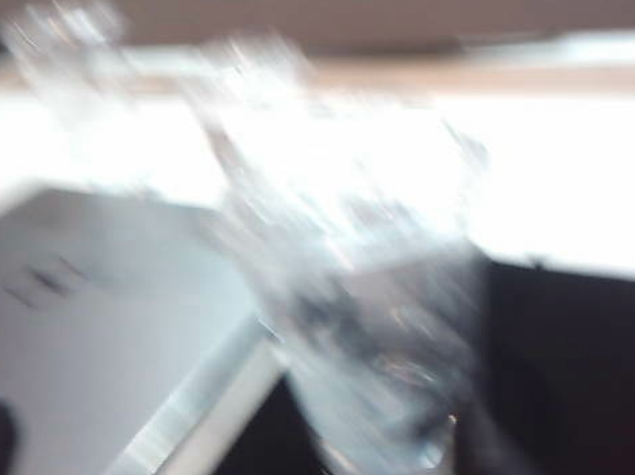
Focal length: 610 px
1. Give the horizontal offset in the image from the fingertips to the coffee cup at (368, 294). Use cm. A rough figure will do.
Estimate: 3 cm to the right.
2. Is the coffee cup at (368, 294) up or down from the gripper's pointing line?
Shift down.
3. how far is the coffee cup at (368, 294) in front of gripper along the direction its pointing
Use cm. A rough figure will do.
7 cm along the approach axis.
